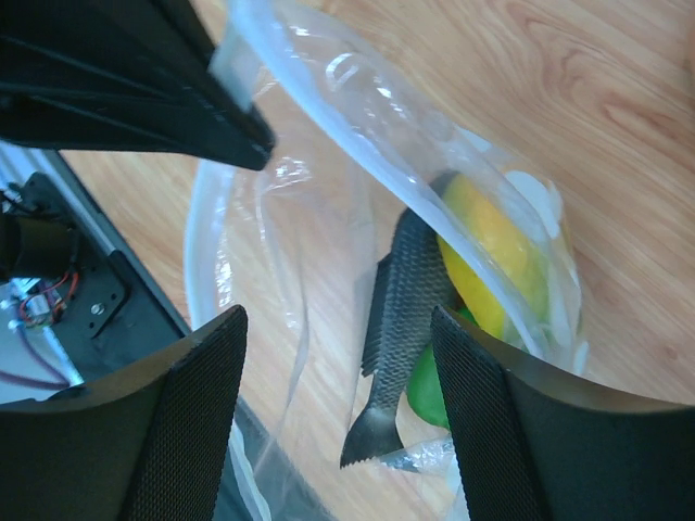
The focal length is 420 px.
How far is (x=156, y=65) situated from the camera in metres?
0.101

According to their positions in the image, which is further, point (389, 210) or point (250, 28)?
point (389, 210)

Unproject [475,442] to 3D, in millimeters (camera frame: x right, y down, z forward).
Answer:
(32, 45, 102)

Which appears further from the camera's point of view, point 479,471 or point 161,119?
point 161,119

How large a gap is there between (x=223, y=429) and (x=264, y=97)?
32.6cm

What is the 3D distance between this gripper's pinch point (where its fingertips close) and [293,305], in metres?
0.209

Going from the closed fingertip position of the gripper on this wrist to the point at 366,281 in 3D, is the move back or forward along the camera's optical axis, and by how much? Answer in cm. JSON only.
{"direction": "forward", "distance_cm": 18.4}

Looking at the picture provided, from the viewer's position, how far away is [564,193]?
11.32 inches

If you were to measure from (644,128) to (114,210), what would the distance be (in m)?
0.465

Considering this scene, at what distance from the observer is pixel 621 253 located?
0.273 m

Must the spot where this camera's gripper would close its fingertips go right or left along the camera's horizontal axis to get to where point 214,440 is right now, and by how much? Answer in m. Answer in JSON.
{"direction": "left", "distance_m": 0.033}

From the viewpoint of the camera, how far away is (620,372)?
0.268 metres

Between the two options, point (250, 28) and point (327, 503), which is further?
point (327, 503)

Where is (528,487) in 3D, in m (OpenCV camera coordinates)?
(0.033, 0.041, 0.074)

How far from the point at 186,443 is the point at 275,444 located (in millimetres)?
284

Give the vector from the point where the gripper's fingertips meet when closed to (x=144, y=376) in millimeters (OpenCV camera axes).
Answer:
(-39, 4, -64)

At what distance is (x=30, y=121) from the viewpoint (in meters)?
0.118

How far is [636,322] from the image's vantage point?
0.876 feet

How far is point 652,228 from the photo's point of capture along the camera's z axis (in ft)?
0.879

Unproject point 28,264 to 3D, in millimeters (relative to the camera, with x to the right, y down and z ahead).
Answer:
(-291, 5, 385)

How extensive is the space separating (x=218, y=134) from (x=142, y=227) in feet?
1.097

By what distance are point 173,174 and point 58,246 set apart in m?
0.134

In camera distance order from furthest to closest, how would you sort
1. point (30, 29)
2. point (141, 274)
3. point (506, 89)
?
point (141, 274) → point (506, 89) → point (30, 29)

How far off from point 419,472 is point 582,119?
10.89 inches

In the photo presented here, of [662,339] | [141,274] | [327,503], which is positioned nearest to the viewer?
[662,339]

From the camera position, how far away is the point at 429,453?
0.996ft

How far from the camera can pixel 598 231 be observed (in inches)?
10.97
